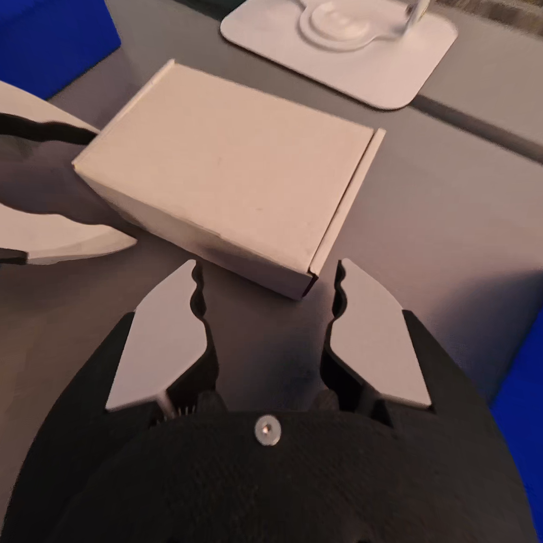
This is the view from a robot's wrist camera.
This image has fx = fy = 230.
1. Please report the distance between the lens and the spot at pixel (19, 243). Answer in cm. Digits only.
11.1
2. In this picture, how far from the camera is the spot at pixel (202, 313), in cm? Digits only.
10.7
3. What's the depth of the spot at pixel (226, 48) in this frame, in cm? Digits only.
24.7
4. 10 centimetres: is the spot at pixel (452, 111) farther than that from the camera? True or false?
true
